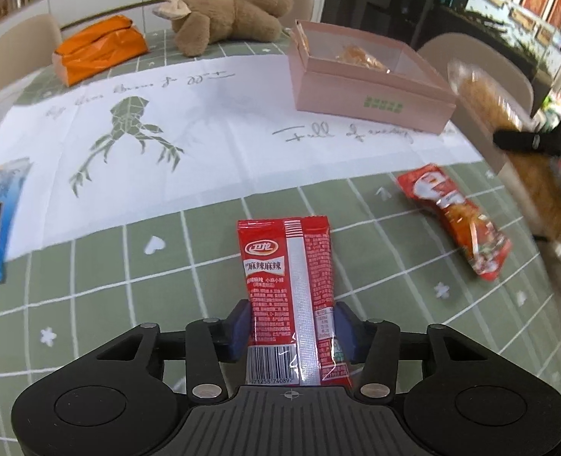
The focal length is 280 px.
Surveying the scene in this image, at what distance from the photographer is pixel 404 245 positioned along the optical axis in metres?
0.213

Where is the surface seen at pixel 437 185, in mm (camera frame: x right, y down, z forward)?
(131, -37, 212)

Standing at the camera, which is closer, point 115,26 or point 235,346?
point 235,346

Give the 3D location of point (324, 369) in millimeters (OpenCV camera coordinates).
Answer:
(21, 69, 125)

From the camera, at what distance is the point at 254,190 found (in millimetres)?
227

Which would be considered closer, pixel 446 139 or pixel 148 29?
pixel 446 139

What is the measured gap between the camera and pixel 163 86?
1.038 feet

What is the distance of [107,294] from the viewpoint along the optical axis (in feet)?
0.532

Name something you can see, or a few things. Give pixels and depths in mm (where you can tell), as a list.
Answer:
- red spicy snack packet (290, 277): 147 mm
- bread (536, 181)
- brown plush toy (229, 13): 377 mm
- pink box (366, 98): 288 mm
- orange bag (99, 48): 319 mm
- white printed sheet (198, 140): 257 mm

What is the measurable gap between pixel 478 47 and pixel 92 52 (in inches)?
34.80

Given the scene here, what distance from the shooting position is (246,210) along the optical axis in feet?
0.705

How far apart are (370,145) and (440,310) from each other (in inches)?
7.09

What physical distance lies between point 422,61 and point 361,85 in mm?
169

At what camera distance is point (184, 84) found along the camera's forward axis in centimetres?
32.2

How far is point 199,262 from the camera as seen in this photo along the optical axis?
0.607 ft

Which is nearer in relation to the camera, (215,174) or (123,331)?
(123,331)

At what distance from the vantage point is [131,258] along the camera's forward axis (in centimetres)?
18.0

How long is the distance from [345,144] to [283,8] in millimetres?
345
